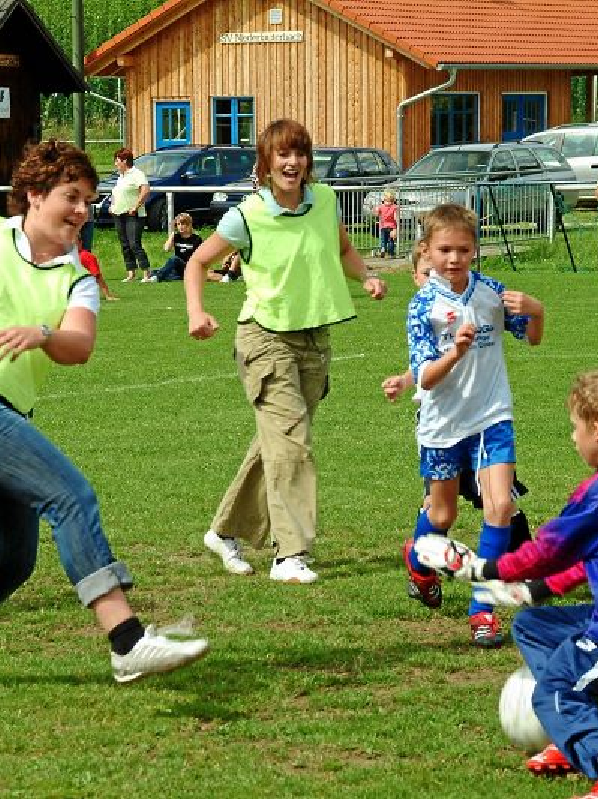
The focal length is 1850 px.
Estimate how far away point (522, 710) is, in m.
5.684
